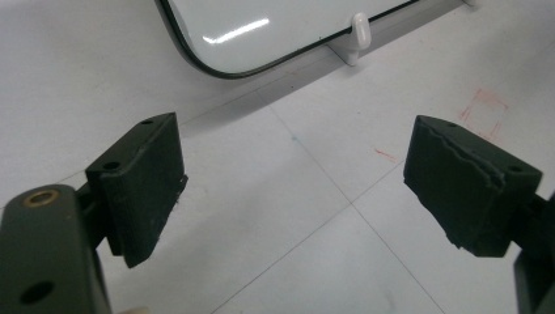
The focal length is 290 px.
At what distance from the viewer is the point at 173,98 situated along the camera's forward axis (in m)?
0.172

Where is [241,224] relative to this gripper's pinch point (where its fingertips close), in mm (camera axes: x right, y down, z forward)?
(-23, 39, 36)

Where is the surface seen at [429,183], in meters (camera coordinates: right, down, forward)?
(0.047, 0.008, 0.088)

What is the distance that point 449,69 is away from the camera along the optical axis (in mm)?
226

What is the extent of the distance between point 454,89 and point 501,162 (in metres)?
0.175

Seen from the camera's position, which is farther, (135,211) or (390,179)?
(390,179)

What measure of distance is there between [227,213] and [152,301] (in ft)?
0.162

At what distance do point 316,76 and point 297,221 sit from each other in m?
0.105

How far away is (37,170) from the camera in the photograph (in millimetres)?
140

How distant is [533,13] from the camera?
288 millimetres

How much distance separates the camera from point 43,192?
6.5 cm

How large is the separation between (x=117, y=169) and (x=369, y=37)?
17.8 cm

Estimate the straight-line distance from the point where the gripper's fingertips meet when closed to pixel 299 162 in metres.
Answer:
0.059

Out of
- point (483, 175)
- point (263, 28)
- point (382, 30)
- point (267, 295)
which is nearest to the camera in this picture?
point (483, 175)

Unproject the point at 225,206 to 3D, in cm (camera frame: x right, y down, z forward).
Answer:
(-2.7, 2.5, 14.7)

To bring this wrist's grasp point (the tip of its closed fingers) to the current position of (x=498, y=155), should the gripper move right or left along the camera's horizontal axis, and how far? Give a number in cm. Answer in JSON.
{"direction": "right", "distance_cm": 5.3}

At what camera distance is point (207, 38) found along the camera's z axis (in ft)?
0.452

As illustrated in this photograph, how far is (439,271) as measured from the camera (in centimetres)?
14.8

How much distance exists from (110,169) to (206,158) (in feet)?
0.297

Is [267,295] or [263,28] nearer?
[267,295]

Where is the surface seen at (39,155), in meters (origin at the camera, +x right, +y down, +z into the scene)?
(-0.122, -0.001, 0.144)

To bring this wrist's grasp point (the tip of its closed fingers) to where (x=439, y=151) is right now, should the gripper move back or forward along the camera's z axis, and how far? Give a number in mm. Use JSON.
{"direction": "back", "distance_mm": 25}

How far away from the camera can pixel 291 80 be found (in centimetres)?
19.4

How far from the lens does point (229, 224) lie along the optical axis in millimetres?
142

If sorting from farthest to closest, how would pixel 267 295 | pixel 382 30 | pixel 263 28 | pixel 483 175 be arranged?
1. pixel 382 30
2. pixel 263 28
3. pixel 267 295
4. pixel 483 175

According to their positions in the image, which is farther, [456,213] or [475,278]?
[475,278]
